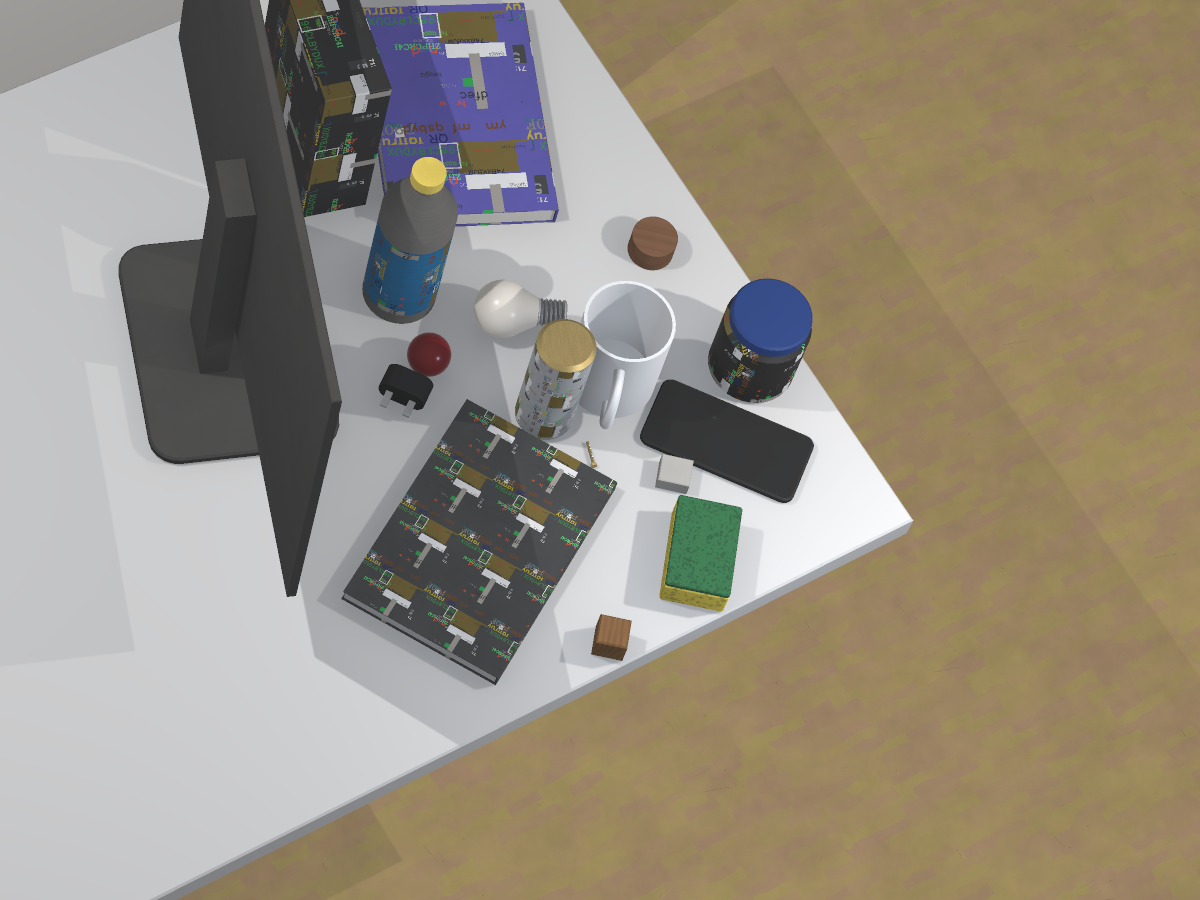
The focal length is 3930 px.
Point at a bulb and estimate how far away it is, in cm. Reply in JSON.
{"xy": [513, 309], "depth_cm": 351.5}
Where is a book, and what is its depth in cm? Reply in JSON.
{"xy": [466, 108], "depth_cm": 363.6}
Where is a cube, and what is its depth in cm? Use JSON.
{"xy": [611, 637], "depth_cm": 340.3}
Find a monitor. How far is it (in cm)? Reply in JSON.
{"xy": [238, 291], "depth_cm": 335.5}
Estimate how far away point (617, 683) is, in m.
4.38
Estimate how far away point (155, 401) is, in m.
3.45
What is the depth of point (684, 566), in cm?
344.0
